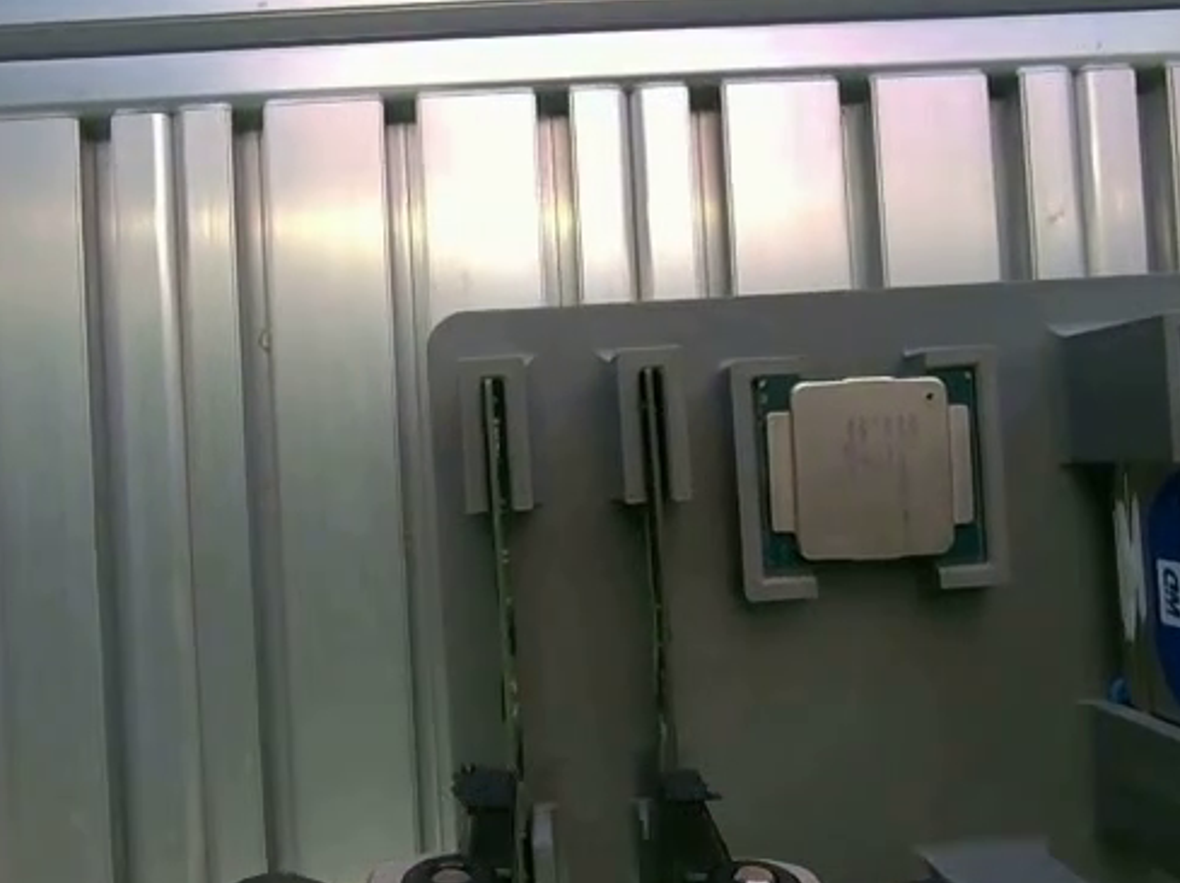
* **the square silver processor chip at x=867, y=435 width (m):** 0.038
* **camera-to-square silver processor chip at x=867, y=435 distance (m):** 0.226
